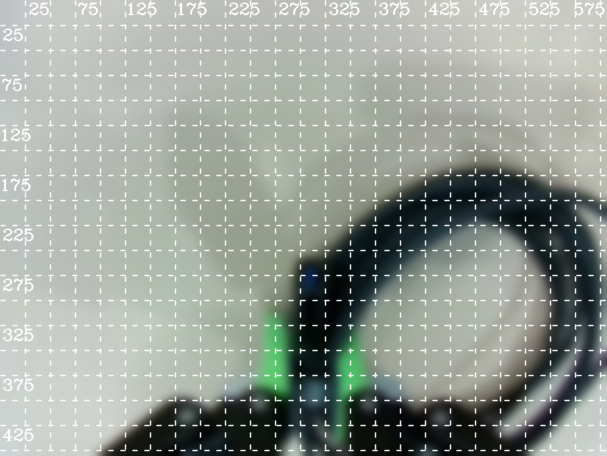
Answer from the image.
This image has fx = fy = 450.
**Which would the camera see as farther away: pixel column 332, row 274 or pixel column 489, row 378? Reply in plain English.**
Pixel column 489, row 378 is the farther one.

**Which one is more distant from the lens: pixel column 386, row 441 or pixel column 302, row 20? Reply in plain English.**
That's pixel column 302, row 20.

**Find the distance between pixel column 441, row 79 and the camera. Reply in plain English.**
Roughly 128 mm from the viewpoint.

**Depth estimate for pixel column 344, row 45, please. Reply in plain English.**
It's roughly 122 mm from the lens.

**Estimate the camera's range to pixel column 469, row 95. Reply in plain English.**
The camera is 130 mm from pixel column 469, row 95.

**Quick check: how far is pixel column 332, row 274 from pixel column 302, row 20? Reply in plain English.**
I get 77 mm.

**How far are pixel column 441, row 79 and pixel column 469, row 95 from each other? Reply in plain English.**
I'd say 11 mm.

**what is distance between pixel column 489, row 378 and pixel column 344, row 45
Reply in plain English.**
approx 146 mm

